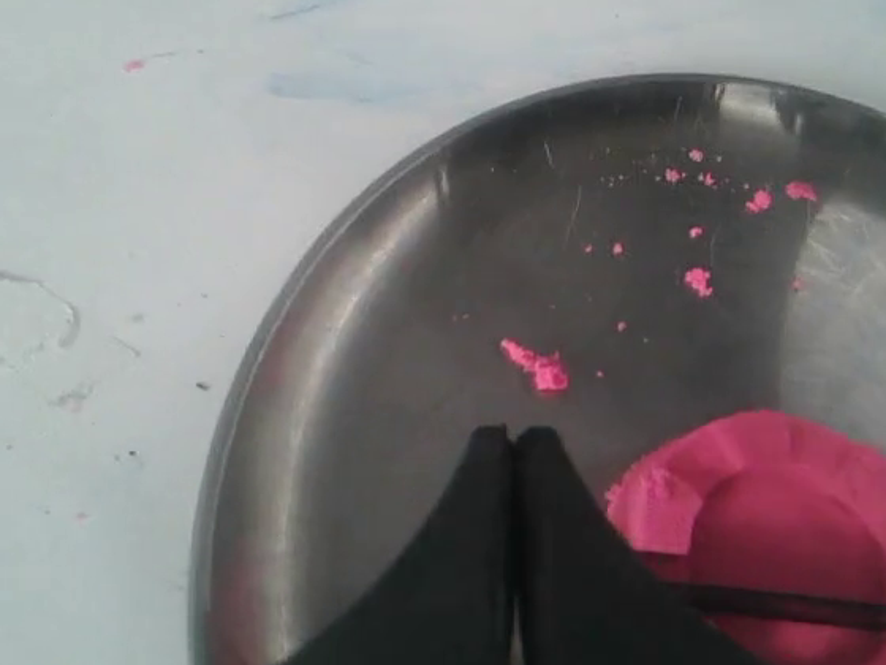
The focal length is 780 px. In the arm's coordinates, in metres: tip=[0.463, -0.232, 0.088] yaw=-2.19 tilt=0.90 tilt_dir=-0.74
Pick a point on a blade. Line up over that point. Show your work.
Blade: pixel (839, 611)
Spot straight below the gripper: (467, 563)
Offset right in the picture ~ 0.066 m
Offset up in the picture ~ -0.012 m
Picture right, in the arm's axes = (cos(yaw), sin(yaw)) = (cos(-2.19), sin(-2.19)) = (-0.580, -0.814)
Picture up, in the arm's axes = (-sin(yaw), cos(yaw)) = (0.814, -0.580)
Move = offset right * picture right + offset up * picture up = 0.066 * (-0.580, -0.814) + (-0.012) * (0.814, -0.580) = (-0.048, -0.047) m
New position = tip + move = (0.463, -0.232) + (-0.048, -0.047) = (0.415, -0.279) m
Distance to move = sqrt((-0.048)**2 + (-0.047)**2) = 0.067 m
Lined up before the move (within 0.02 m)? 0.067 >= 0.02, so no
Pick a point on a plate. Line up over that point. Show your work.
Plate: pixel (366, 344)
Spot straight below the gripper: (467, 563)
Offset right in the picture ~ -0.028 m
Offset up in the picture ~ 0.049 m
Picture right, in the arm's axes = (cos(yaw), sin(yaw)) = (cos(-2.19), sin(-2.19)) = (-0.580, -0.814)
Picture up, in the arm's axes = (-sin(yaw), cos(yaw)) = (0.814, -0.580)
Move = offset right * picture right + offset up * picture up = -0.028 * (-0.580, -0.814) + 0.049 * (0.814, -0.580) = (0.056, -0.006) m
New position = tip + move = (0.463, -0.232) + (0.056, -0.006) = (0.519, -0.238) m
Distance to move = sqrt(0.056**2 + (-0.006)**2) = 0.056 m
Lined up before the move (within 0.02 m)? 0.056 >= 0.02, so no
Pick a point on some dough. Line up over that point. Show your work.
Dough: pixel (791, 534)
Spot straight below the gripper: (467, 563)
Offset right in the picture ~ 0.060 m
Offset up in the picture ~ 0.002 m
Picture right, in the arm's axes = (cos(yaw), sin(yaw)) = (cos(-2.19), sin(-2.19)) = (-0.580, -0.814)
Picture up, in the arm's axes = (-sin(yaw), cos(yaw)) = (0.814, -0.580)
Move = offset right * picture right + offset up * picture up = 0.060 * (-0.580, -0.814) + 0.002 * (0.814, -0.580) = (-0.033, -0.050) m
New position = tip + move = (0.463, -0.232) + (-0.033, -0.050) = (0.430, -0.282) m
Distance to move = sqrt((-0.033)**2 + (-0.050)**2) = 0.060 m
Lined up before the move (within 0.02 m)? 0.060 >= 0.02, so no
